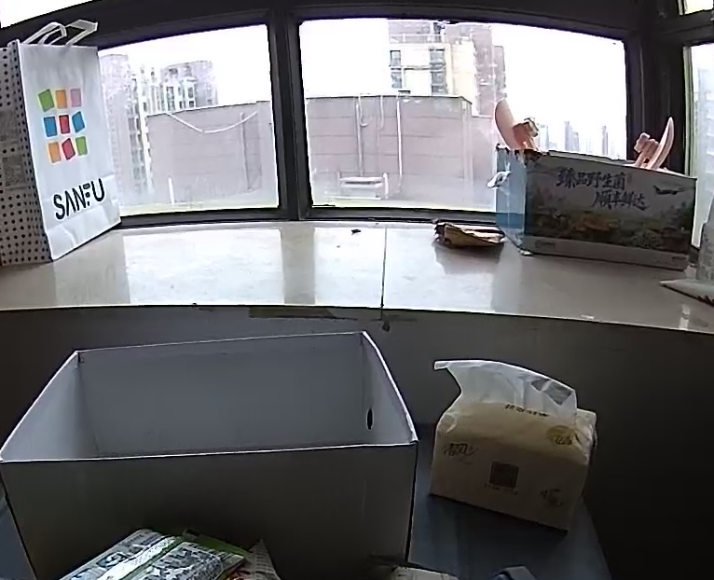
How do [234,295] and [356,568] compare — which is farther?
[234,295]

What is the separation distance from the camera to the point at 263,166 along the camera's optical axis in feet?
3.810

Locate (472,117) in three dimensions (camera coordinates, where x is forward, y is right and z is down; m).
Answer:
(1.109, 0.239, -0.349)

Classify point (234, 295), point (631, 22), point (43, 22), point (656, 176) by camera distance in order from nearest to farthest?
point (234, 295), point (656, 176), point (631, 22), point (43, 22)

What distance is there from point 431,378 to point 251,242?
17.15 inches

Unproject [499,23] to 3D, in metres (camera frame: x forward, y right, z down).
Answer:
(1.043, 0.302, -0.539)

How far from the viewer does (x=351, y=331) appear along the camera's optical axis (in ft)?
2.006

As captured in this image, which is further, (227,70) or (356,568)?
(227,70)

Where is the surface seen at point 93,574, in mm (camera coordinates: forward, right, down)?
(253, -138, 149)

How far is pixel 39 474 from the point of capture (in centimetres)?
32.5

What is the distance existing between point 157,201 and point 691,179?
41.30 inches

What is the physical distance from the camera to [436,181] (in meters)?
1.151

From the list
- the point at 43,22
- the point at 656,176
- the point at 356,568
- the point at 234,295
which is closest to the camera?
the point at 356,568

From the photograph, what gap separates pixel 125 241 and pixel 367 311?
0.588 metres

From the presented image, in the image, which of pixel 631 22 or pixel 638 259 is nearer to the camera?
pixel 638 259

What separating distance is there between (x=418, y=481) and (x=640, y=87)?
94.7cm

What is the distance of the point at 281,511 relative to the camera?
360 mm

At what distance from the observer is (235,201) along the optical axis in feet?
3.895

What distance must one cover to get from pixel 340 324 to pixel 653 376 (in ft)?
1.195

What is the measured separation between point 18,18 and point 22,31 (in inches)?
2.08

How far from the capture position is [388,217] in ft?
3.742

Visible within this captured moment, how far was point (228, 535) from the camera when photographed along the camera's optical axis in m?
0.360

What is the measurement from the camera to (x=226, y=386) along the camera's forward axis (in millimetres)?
544
